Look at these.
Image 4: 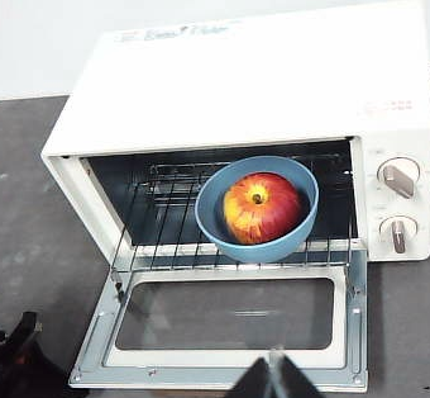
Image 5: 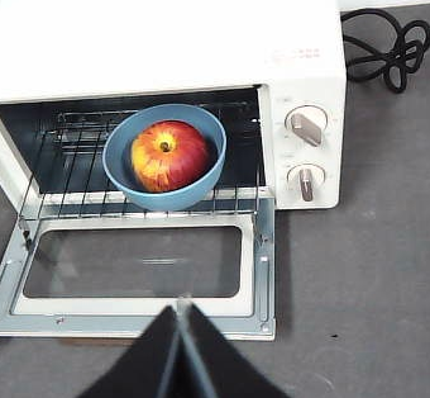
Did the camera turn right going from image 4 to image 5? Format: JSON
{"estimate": "yes"}

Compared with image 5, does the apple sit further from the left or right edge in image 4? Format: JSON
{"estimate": "left"}

